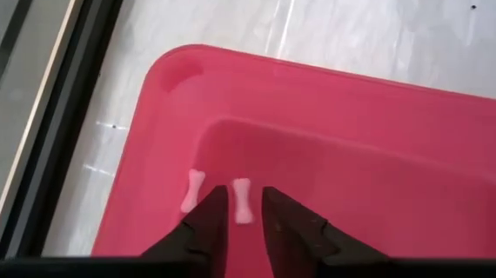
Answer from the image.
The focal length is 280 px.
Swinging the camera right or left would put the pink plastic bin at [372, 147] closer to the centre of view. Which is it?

right

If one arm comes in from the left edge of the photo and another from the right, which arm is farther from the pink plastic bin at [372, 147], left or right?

left

